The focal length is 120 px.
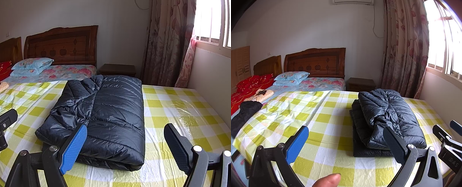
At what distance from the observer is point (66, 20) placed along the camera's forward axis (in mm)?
1350

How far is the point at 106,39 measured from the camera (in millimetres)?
1470

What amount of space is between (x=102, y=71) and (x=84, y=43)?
0.50 meters

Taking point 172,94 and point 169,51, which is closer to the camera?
point 172,94

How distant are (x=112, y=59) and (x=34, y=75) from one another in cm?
108.4

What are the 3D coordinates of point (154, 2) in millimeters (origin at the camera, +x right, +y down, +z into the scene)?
(414, -1022, 968)

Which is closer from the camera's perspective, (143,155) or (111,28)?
(143,155)

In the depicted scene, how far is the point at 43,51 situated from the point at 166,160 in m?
1.95

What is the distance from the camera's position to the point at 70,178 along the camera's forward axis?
0.612ft

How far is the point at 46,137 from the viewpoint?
0.18 meters

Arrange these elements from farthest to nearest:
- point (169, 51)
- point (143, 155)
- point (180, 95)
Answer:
point (169, 51)
point (180, 95)
point (143, 155)

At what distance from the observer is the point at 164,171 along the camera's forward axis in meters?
0.20

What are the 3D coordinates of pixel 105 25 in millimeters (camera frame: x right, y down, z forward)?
(-150, -903, 1384)

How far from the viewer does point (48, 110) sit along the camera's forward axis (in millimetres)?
387

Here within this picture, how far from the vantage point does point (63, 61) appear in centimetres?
156.4

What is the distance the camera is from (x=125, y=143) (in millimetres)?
193

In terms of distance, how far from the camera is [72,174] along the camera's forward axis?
19.5cm

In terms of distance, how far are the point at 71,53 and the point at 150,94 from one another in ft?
4.59

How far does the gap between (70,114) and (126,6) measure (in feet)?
5.17

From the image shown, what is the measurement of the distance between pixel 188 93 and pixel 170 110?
0.21 m

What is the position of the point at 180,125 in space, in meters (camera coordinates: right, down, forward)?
(0.206, 0.106, 0.328)

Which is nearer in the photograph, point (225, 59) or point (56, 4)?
point (225, 59)

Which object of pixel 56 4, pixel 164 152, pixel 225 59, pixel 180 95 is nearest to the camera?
pixel 164 152
